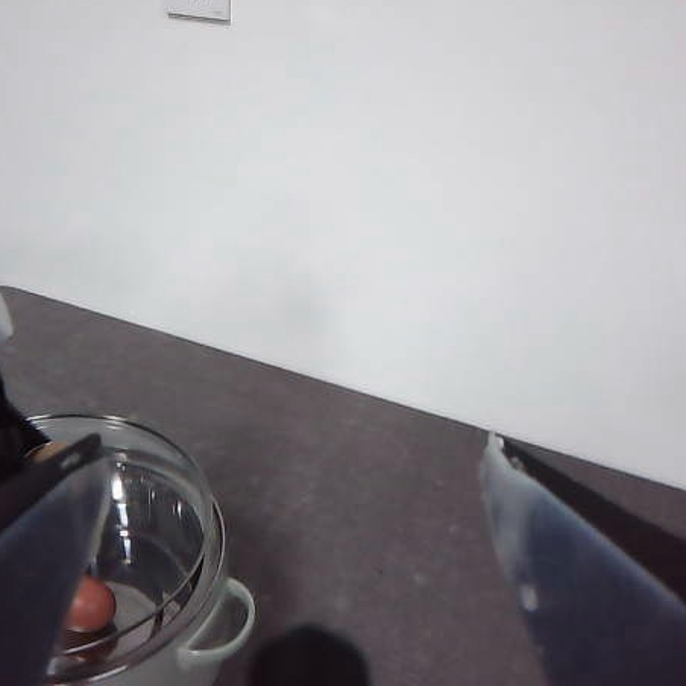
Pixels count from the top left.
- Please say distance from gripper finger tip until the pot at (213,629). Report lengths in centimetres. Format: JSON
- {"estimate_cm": 43.0}
